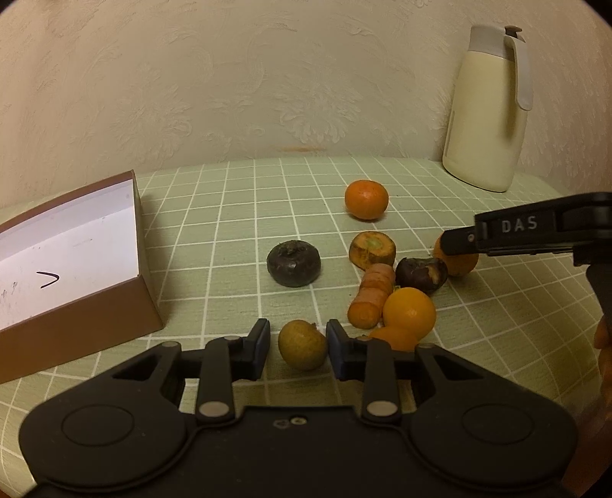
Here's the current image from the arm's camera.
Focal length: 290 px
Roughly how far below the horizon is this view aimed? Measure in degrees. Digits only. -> 37
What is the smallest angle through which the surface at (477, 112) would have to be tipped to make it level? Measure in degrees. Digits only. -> 88
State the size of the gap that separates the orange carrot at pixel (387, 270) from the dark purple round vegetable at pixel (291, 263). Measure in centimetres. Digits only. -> 3.3
